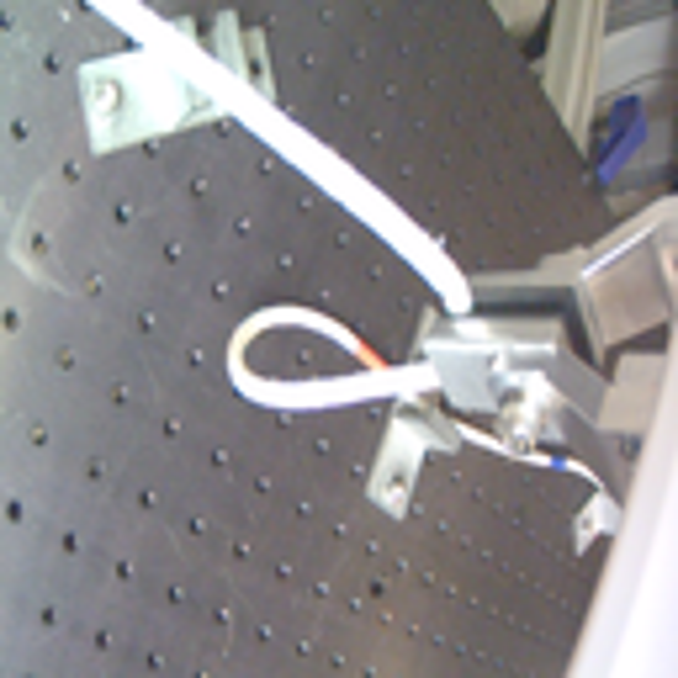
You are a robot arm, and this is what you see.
(1) More than 10 cm between the camera and point (150, 188)?
Solution: Yes
(2) depth of the fixture at (410, 463)
Solution: 30.9 cm
(3) Point (108, 431) nearer to the lens than point (288, 97)?
Solution: Yes
(4) How far from the camera would you say point (225, 405) is?
Solution: 24.6 cm
(5) Estimate how far from the lens point (23, 346) is.
Solution: 19.3 cm
